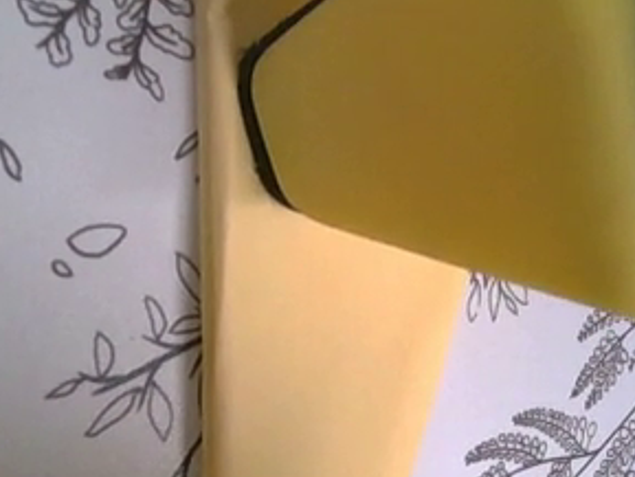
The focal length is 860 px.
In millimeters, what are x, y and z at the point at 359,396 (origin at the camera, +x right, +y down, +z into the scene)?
(5, 17, 92)

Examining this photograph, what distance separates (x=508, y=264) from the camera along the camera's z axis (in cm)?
6.6

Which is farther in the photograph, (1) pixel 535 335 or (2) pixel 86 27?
(1) pixel 535 335

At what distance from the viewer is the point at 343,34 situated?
70 millimetres

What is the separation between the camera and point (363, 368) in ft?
0.303

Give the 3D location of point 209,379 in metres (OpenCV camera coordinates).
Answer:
(-0.010, 0.014, 0.082)

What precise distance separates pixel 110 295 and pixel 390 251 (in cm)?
3.2

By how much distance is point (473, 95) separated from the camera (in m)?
0.063

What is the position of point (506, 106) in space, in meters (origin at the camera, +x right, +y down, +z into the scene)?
(0.013, -0.009, 0.062)

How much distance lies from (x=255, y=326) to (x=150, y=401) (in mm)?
13

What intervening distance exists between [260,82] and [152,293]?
2.1 centimetres

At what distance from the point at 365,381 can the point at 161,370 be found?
0.024 metres

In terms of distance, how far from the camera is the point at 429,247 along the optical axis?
7.1cm

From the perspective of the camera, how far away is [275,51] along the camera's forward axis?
7.6cm

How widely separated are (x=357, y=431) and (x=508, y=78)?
0.046 meters

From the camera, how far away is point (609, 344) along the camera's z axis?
120 mm

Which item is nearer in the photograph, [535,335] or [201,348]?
[201,348]

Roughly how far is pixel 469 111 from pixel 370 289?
33 millimetres

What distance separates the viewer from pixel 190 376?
0.269 ft

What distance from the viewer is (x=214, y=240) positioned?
0.271 ft
